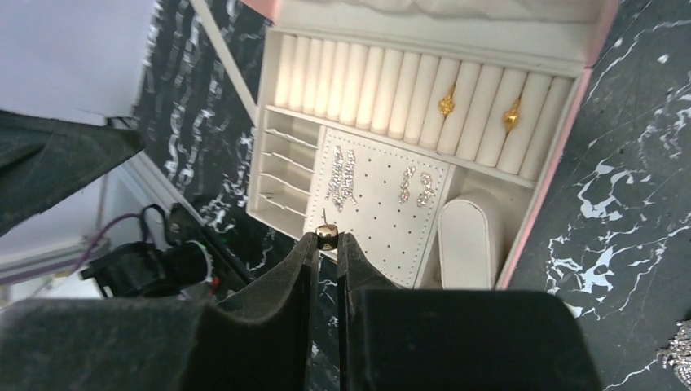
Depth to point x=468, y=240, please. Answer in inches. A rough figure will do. 9 in.
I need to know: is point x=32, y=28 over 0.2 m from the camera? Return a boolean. True
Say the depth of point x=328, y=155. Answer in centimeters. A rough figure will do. 28 cm.
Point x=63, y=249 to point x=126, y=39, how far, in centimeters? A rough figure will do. 42 cm.
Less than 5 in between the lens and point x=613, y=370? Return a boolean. False
